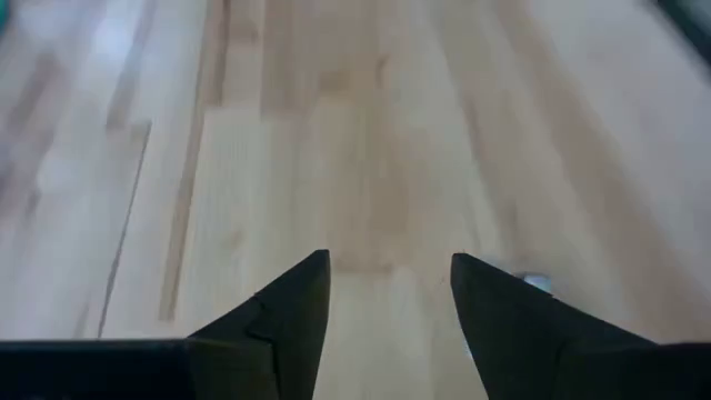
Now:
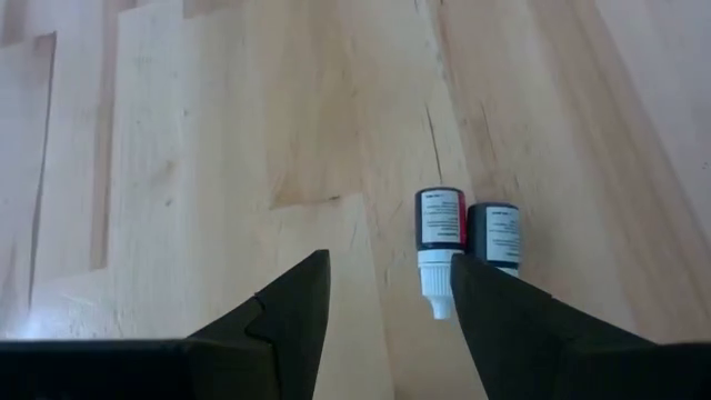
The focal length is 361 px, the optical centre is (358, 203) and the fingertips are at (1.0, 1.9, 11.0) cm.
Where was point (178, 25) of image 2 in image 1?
[255, 123]
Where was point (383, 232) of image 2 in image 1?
[430, 302]
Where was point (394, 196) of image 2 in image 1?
[439, 271]
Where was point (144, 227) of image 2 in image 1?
[211, 286]
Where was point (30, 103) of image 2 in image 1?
[121, 176]
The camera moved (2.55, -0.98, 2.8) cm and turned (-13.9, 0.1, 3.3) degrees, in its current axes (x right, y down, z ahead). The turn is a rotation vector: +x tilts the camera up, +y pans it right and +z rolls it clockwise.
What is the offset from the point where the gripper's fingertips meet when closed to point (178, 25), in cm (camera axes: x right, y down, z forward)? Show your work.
Match in image 1: (255, 123)
Lens distortion: small
With the camera's turn undone = (255, 123) rotated by (13.9, -0.1, -3.3) degrees = (238, 31)
Shift in x = 238 − 178 = 60 px
Pixels from centre = 238 − 358 = -120 px
Depth = (focal length × move right − pixels from centre × move ahead) / shift = (361 × 2.55 − (-120) × 2.8) / 60 = (920.55 − (-336)) / 60 = 1256.55 / 60 = 20.9 cm
Right of the camera ≈ -10.5 cm
Down from the camera ≈ -10.4 cm
Offset = (right, down, depth) − fingertips = (-10.5, -10.4, 20.9) − (1.0, 1.9, 11.0) = (-11.5, -12.3, 9.9) cm
Would the fingertips close on that exact spot? no
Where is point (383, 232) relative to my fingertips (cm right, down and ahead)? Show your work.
Match in image 1: (430, 302)
Lens distortion: small
With the camera's turn undone = (430, 302) rotated by (13.9, -0.1, -3.3) degrees = (430, 208)
Shift in x = 430 − 383 = 47 px
Pixels from centre = 430 − 358 = 72 px
Depth = (focal length × move right − pixels from centre × move ahead) / shift = (361 × 2.55 − 72 × 2.8) / 47 = (920.55 − 201.6) / 47 = 718.95 / 47 = 15.3 cm
Right of the camera = (x − centre x) × depth / focal length = (383 − 358) × 15.3 / 361 = 1.1 cm
Down from the camera = (y − centre y) × depth / focal length = (232 − 203) × 15.3 / 361 = 1.2 cm
Offset = (right, down, depth) − fingertips = (1.1, 1.2, 15.3) − (1.0, 1.9, 11.0) = (0.1, -0.7, 4.3) cm
Would the fingertips close on that exact spot? no
